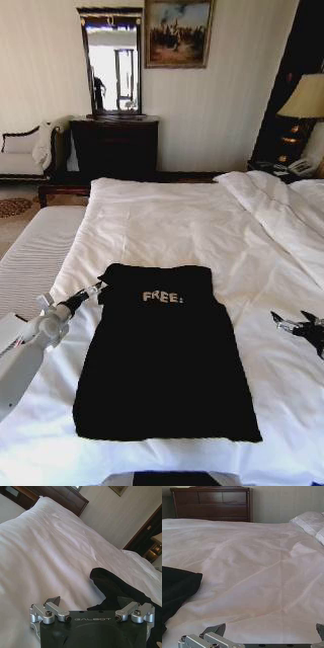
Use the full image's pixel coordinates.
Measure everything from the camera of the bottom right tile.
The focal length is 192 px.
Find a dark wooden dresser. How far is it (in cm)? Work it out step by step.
Pixel: (211, 504)
Edge pixels: (173, 503), (251, 504)
Size in pixels = √((251 - 173)² + (504 - 503)²) = 78 px
Real size ≈ 116.5 cm
Distance from the camera = focal length · real size / size in pixels = 192 · 116.5 / 78 = 286.8 cm
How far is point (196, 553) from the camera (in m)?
0.707
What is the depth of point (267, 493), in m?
3.153
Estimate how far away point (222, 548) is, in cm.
73.2
